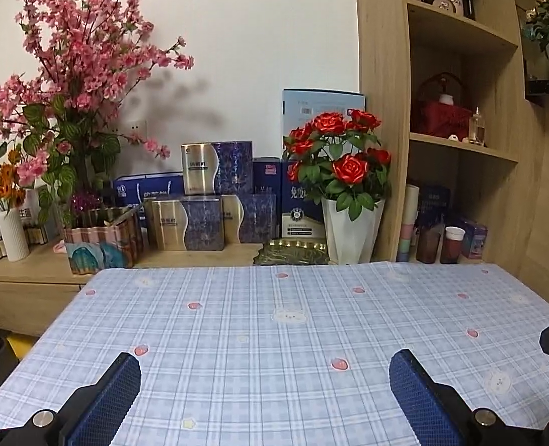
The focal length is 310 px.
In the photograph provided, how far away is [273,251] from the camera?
943mm

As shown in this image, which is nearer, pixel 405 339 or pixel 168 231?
pixel 405 339

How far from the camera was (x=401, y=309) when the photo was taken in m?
0.580

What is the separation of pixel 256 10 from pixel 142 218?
0.839 metres

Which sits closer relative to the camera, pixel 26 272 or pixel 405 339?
pixel 405 339

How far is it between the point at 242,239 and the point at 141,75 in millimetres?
640

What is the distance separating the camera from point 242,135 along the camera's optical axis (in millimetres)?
1059

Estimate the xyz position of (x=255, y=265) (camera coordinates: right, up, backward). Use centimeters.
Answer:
(-5.2, -11.5, -83.1)

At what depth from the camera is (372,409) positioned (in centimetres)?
34.1

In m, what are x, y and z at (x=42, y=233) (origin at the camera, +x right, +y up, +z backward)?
(-0.937, -0.008, -1.003)

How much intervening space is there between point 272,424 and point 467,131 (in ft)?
3.317

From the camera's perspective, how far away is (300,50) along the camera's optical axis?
97.3 cm

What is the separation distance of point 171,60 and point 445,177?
1037mm

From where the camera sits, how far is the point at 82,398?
0.219 feet

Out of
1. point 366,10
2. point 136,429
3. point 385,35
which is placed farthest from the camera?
point 366,10

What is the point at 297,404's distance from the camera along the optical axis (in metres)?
0.356

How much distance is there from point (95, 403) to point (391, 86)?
87.9cm

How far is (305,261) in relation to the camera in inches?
34.33

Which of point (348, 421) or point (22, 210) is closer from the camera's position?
point (348, 421)

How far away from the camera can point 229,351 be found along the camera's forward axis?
0.461 metres

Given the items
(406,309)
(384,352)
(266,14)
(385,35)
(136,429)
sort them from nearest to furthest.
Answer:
(136,429) → (384,352) → (406,309) → (385,35) → (266,14)

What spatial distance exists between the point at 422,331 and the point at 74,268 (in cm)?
90.6

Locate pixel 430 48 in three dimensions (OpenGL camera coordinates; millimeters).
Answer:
(579, 670, -916)
